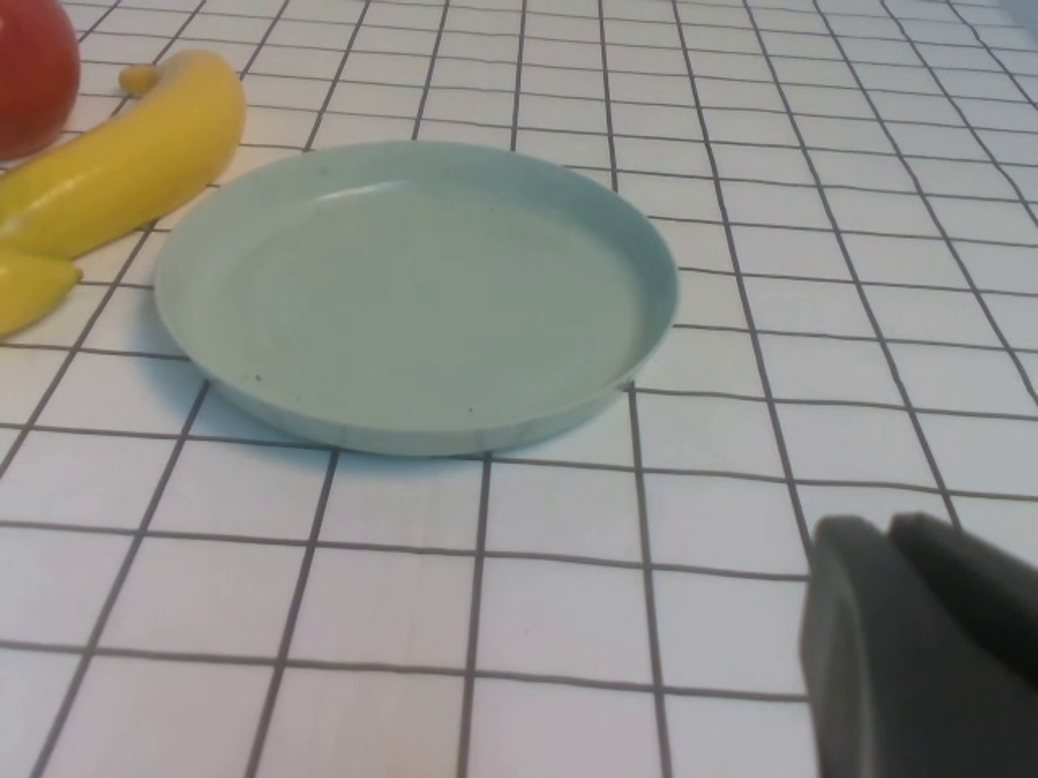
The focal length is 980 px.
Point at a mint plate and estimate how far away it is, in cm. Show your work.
Location: (414, 290)
Opposite edges: (154, 290), (674, 308)
Apparent span = sqrt((674 - 154)^2 + (308 - 290)^2) = 520 px
Physical span ≈ 18.7 cm
Depth = focal length * physical span / apparent span = 980 * 18.7 / 520 = 35.2 cm
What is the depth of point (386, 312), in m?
0.370
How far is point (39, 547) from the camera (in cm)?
28.2
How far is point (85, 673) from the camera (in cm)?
25.3
